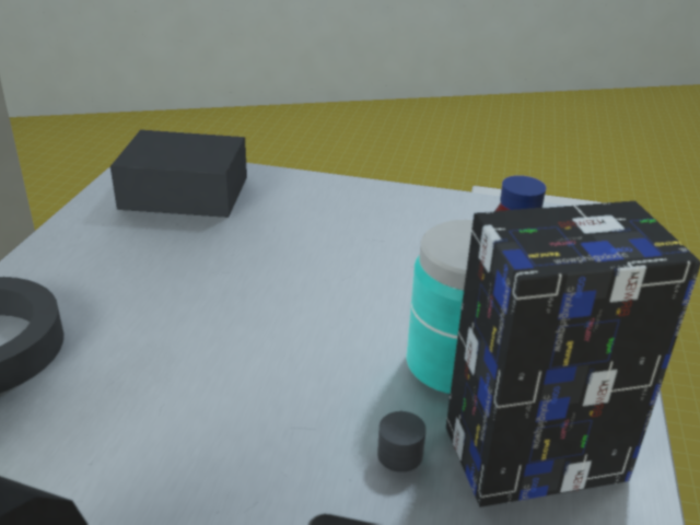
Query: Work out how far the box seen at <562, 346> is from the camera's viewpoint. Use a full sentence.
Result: Measured from the camera, the box seen at <562, 346> is 37.3 centimetres away.
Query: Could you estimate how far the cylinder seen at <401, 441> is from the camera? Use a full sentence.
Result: The distance from the camera to the cylinder seen at <401, 441> is 44.1 centimetres.
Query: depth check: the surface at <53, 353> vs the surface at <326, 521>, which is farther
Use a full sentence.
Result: In terms of distance to the camera, between the surface at <53, 353> and the surface at <326, 521> the larger belongs to the surface at <53, 353>.
